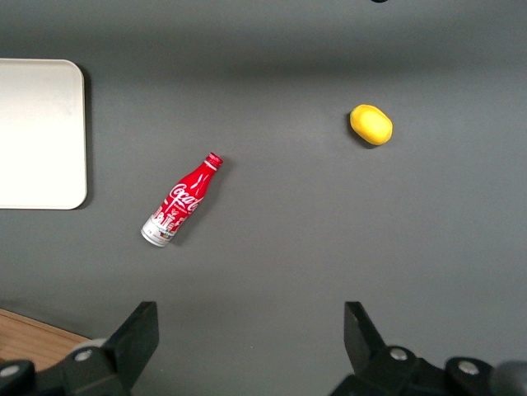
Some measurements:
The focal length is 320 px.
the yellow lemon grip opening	0.053 metres
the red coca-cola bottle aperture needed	0.052 metres
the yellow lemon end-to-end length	0.080 metres
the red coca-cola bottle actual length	0.199 metres
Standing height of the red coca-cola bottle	0.037 metres
